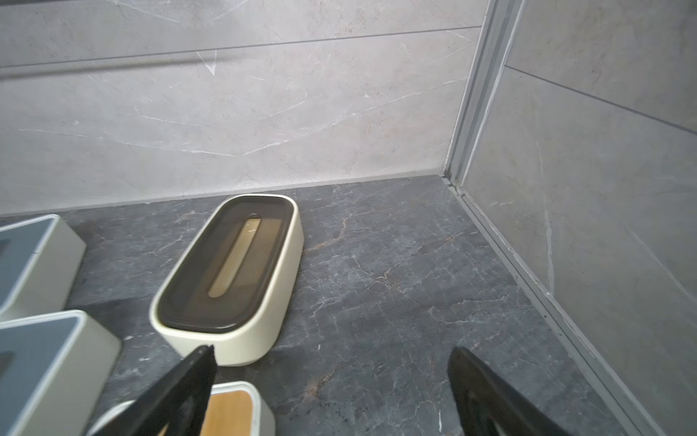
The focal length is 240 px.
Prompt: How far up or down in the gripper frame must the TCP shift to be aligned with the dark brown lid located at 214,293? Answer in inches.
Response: The up/down offset of the dark brown lid located at 214,293 from the tool axis, in the gripper frame, is 3.3 in down.

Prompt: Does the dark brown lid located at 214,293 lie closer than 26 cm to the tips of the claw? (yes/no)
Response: Yes

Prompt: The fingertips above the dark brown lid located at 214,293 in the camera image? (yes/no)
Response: No.

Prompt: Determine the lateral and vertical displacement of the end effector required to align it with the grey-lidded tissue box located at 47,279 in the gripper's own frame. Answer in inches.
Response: The gripper should go 15.2 in to the left and 4.9 in down.

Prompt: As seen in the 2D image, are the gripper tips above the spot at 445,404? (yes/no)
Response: Yes.

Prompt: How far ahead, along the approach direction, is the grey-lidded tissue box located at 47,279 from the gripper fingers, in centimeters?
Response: Something like 19.0 cm.

